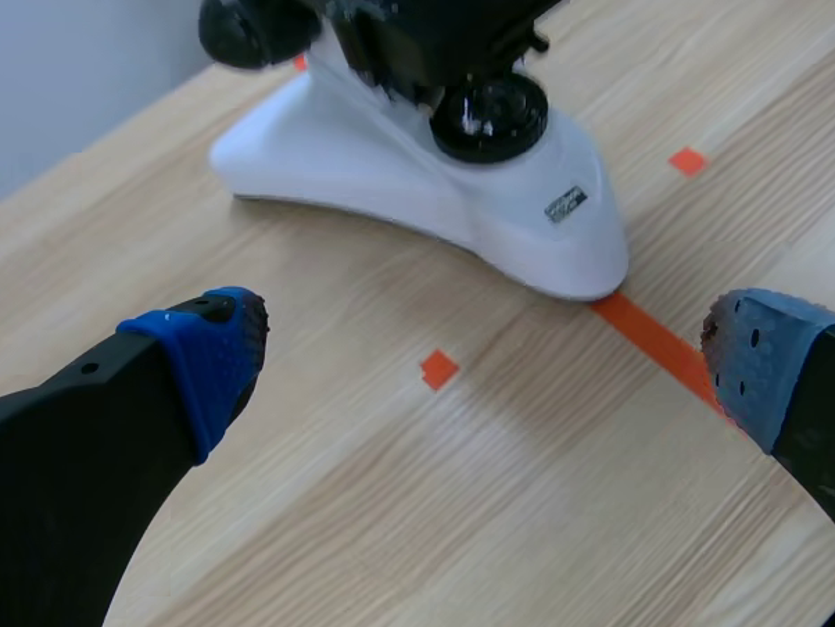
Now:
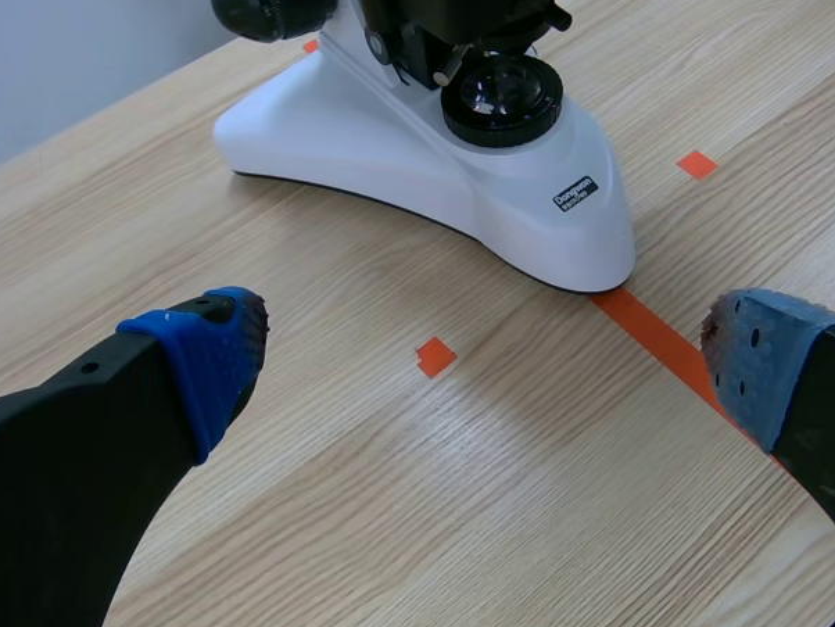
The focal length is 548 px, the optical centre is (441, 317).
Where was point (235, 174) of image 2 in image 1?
[234, 197]
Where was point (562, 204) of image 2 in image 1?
[553, 215]
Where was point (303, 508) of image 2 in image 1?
[321, 523]
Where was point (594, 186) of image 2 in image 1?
[583, 196]
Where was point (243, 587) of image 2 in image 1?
[269, 602]
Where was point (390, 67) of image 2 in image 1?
[379, 88]
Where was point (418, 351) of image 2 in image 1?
[422, 365]
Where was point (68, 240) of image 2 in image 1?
[79, 272]
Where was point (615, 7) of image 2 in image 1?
[600, 2]
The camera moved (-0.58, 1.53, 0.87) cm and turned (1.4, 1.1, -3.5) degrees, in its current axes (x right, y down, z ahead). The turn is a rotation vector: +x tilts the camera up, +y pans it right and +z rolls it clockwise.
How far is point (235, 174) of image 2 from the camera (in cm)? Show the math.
Match in image 1: (234, 197)
Lens distortion: small
Without the rotation = (234, 197) rotated by (-1.4, -1.1, 3.5) degrees = (230, 197)
Parallax in y = 197 - 174 = 23 px
Pixels from centre = 197 - 317 = -120 px
Depth = (focal length · move down - pixels from centre · move ahead) / parallax = (548 · 1.53 - (-120) · 0.87) / 23 = (838.44 - (-104.4)) / 23 = 942.84 / 23 = 41.0 cm
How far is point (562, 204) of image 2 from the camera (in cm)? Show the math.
Match in image 1: (553, 215)
Lens distortion: small
Without the rotation = (553, 215) rotated by (-1.4, -1.1, 3.5) degrees = (547, 236)
Parallax in y = 236 - 204 = 32 px
Pixels from centre = 236 - 317 = -81 px
Depth = (focal length · move down - pixels from centre · move ahead) / parallax = (548 · 1.53 - (-81) · 0.87) / 32 = (838.44 - (-70.47)) / 32 = 908.91 / 32 = 28.4 cm
